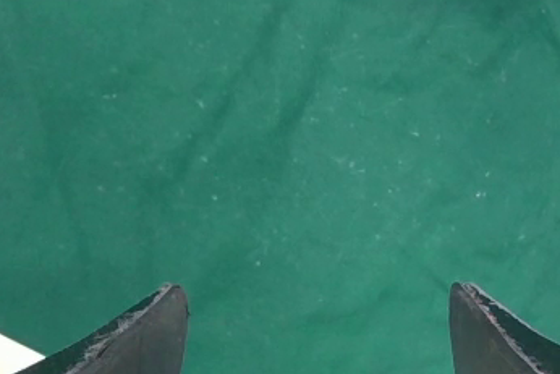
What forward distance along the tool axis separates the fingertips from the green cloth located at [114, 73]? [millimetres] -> 118
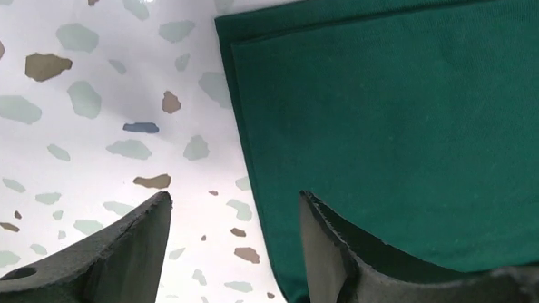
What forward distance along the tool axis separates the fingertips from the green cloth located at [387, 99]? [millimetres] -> 38
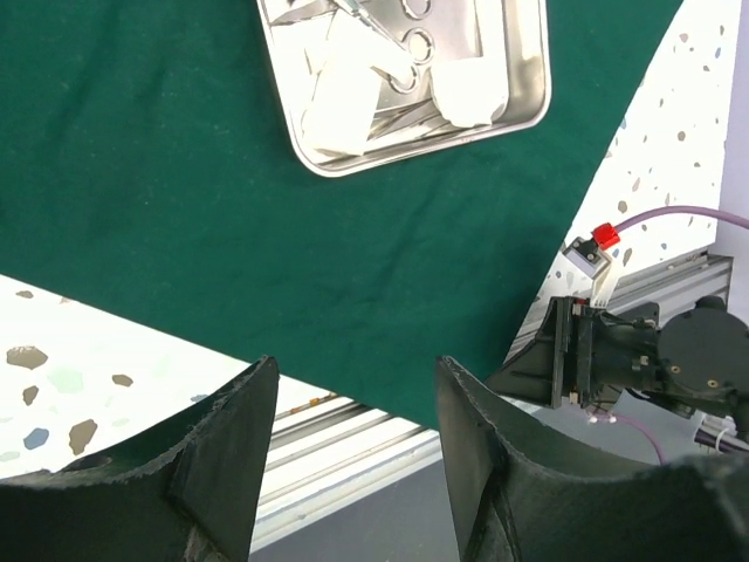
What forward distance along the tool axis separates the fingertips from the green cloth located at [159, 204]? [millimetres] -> 164
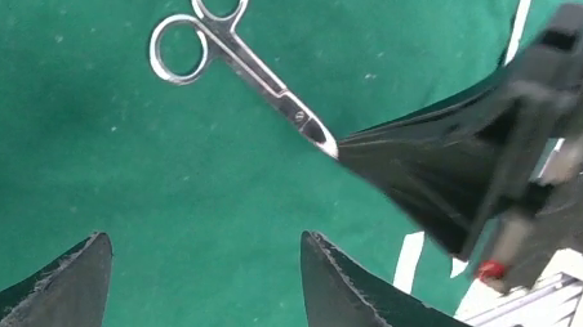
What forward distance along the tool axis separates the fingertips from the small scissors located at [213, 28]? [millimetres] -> 94
